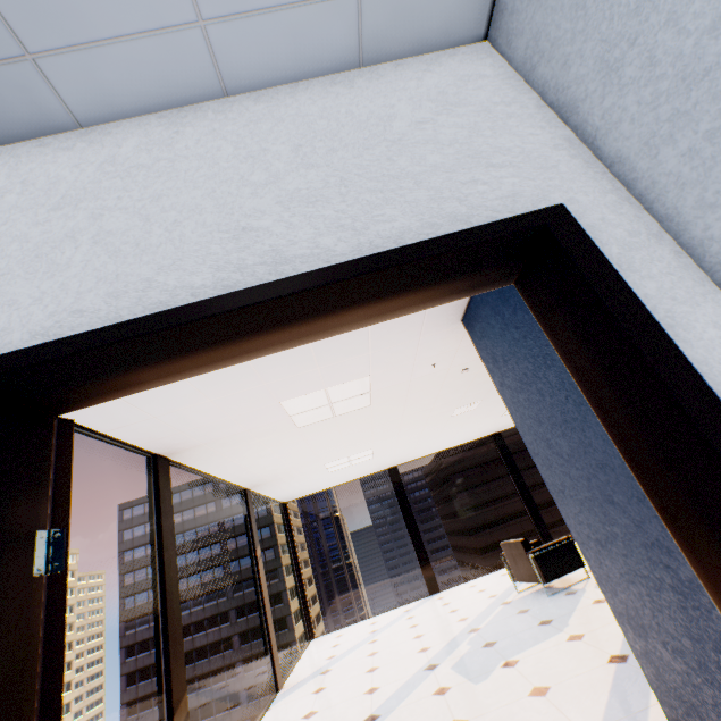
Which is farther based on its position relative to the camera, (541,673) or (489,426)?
(489,426)

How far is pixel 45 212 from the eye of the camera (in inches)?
42.0

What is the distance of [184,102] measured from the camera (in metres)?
1.26

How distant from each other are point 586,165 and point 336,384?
2990mm

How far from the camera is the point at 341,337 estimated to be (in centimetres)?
299

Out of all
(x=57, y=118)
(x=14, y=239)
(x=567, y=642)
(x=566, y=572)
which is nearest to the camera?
(x=14, y=239)

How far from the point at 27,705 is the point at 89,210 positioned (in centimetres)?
119

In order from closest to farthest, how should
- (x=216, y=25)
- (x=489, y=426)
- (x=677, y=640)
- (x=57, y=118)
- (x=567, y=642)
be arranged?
(x=216, y=25)
(x=57, y=118)
(x=677, y=640)
(x=567, y=642)
(x=489, y=426)

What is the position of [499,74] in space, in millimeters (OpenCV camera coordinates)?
(491, -1014, 1289)

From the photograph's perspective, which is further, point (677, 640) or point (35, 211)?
point (677, 640)

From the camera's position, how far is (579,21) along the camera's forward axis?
101 cm

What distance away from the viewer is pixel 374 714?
144 inches

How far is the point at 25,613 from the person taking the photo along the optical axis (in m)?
0.78

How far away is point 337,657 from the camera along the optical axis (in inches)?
237

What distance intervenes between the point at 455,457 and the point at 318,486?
60390 millimetres

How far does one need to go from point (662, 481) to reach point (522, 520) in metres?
69.6

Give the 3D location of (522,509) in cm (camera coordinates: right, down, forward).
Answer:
(2709, 2481, 6064)

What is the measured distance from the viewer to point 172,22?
1083 mm

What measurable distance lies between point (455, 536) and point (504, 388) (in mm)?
79674

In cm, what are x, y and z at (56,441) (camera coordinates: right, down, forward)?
(-84, 22, 100)

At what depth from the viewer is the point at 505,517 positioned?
60.2 meters

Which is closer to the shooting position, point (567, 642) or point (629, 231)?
point (629, 231)

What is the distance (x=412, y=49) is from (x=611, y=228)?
1.00m
